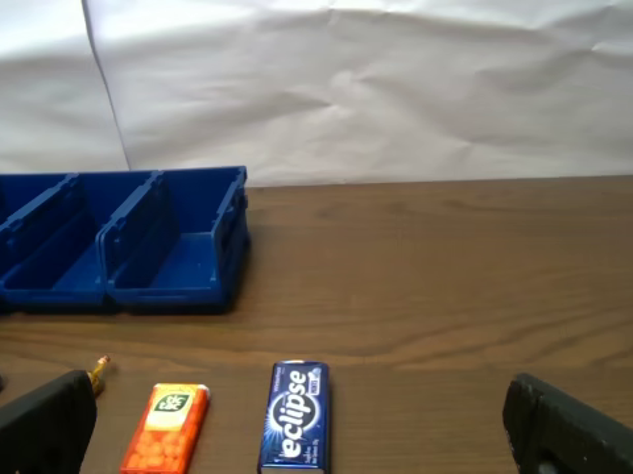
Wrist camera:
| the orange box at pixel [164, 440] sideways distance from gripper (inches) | left by 3 |
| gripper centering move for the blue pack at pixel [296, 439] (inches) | left by 0 / down by 6 |
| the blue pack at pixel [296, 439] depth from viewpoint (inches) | 10 |
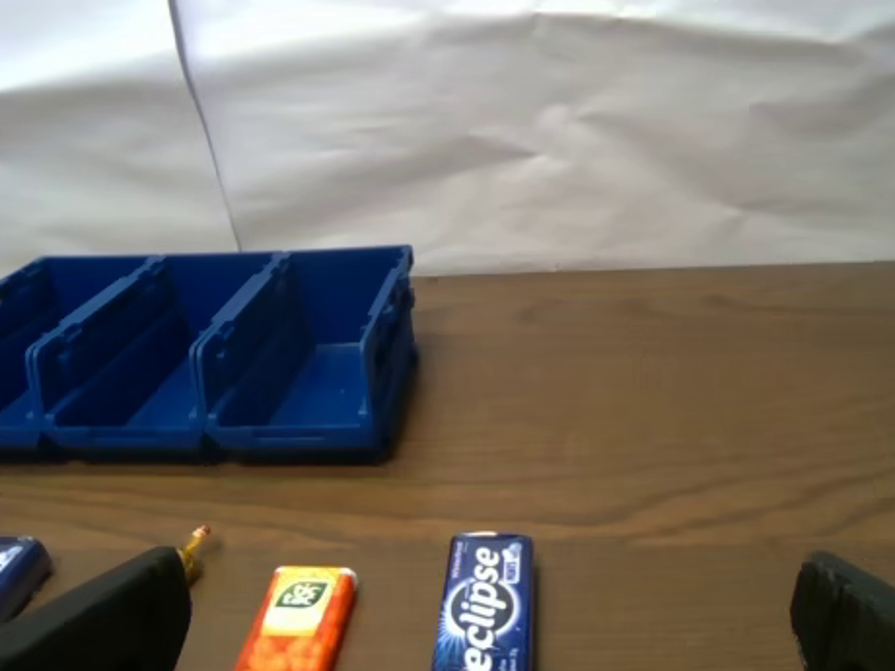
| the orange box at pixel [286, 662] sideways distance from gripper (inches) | left by 3 |
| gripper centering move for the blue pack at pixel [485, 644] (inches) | left by 0 / down by 6 |
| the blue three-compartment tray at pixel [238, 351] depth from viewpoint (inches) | 15 |
